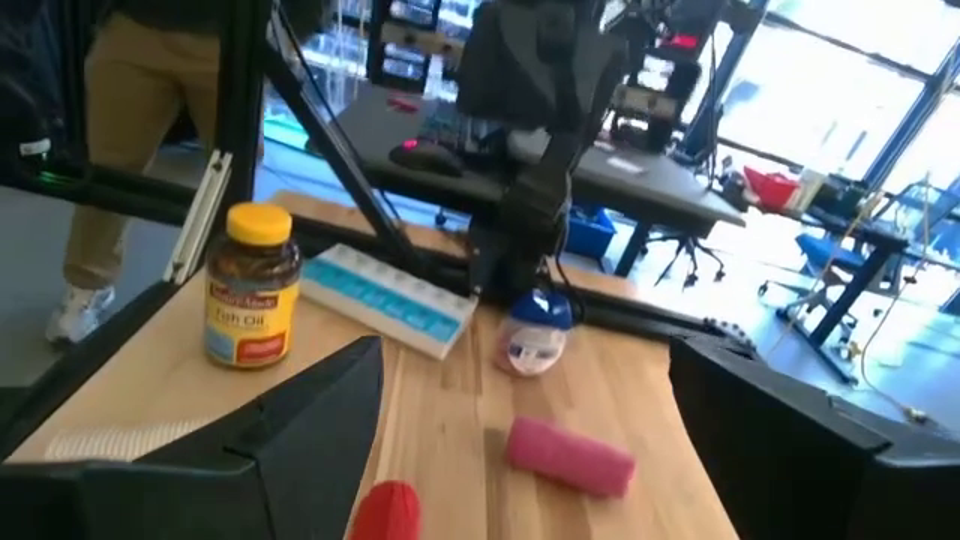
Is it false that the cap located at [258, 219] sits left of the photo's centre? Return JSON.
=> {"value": "no"}
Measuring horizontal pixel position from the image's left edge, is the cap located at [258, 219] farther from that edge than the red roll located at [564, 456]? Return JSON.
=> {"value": "no"}
